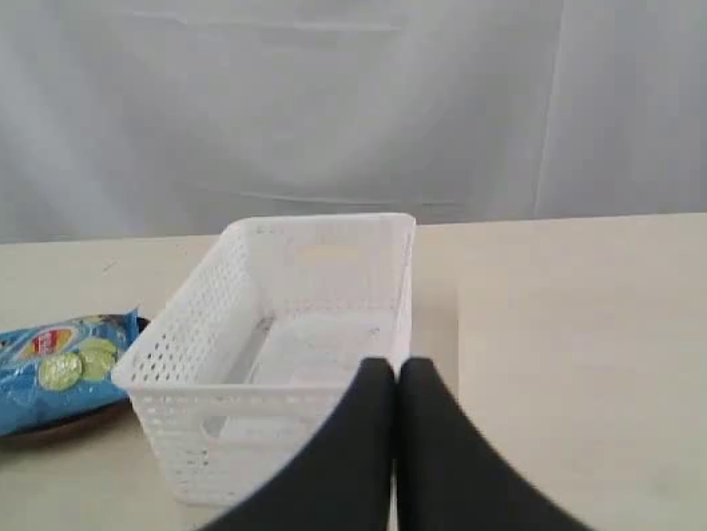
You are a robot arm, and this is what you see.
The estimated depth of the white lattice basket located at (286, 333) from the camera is 0.530 metres.
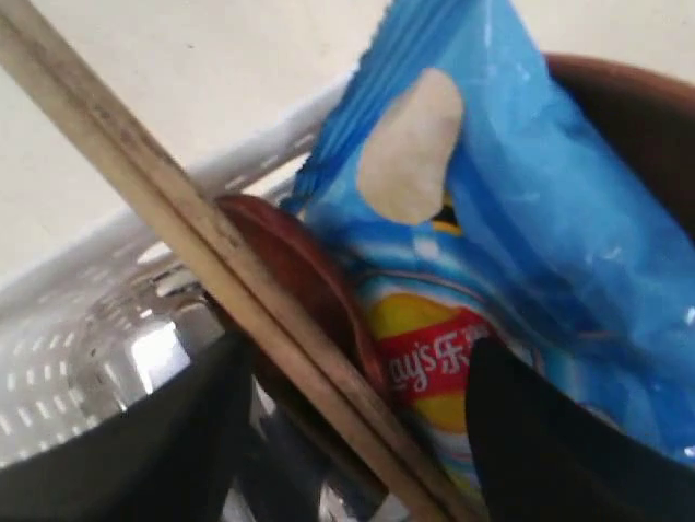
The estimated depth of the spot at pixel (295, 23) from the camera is 0.207 metres.
